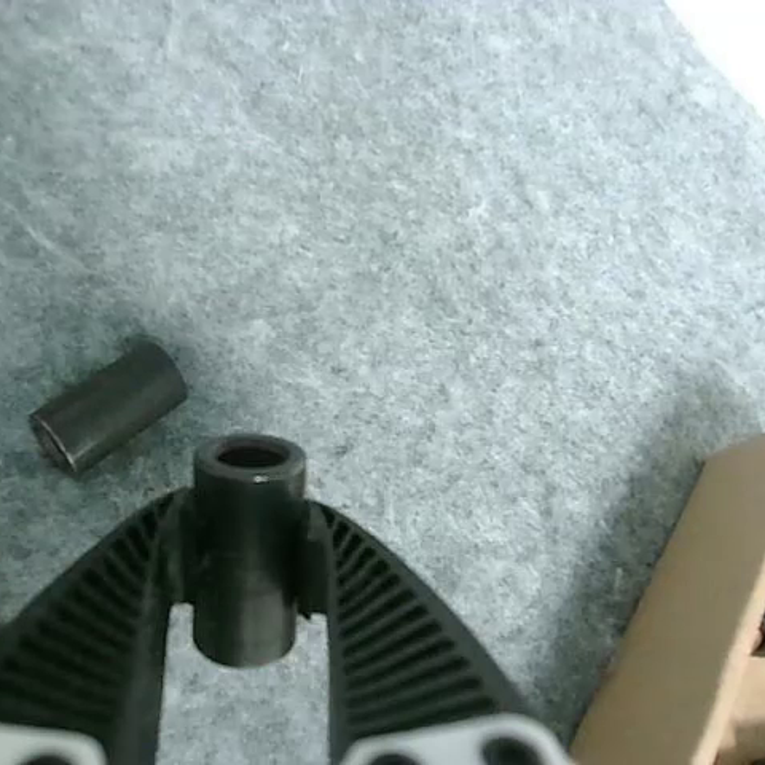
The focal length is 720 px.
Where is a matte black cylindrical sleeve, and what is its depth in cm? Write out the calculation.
Location: (80, 426)
Endpoints: (44, 450), (175, 365)
Size in pixels = √((175 - 44)² + (450 - 365)²) = 156 px
Physical size ≈ 3.6 cm
Depth = focal length · physical size / size in pixels = 720 · 3.6 / 156 = 16.6 cm
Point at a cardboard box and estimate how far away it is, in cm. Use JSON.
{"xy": [686, 697], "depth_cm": 16.9}
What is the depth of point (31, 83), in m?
0.20
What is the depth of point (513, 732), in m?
0.07
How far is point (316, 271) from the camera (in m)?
0.21
